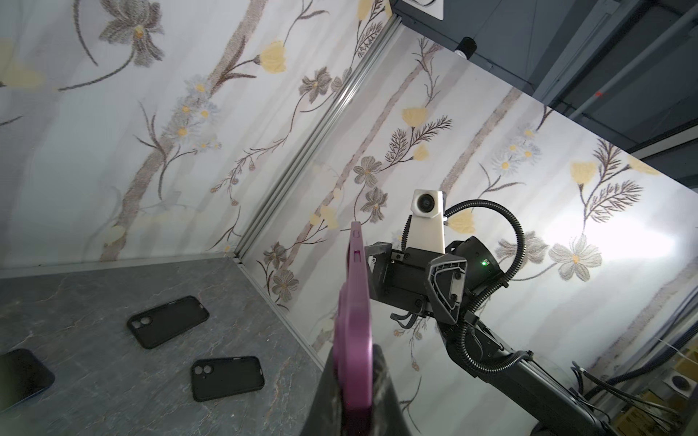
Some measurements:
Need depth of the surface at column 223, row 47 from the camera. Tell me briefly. About 0.50 m.
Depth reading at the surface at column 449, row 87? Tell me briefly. Approximately 0.75 m.
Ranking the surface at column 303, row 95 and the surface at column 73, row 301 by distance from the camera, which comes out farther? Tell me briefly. It would be the surface at column 303, row 95.
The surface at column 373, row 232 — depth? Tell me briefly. Looks like 0.79 m.
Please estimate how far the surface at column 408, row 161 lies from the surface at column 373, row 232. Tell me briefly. My estimate is 0.24 m.
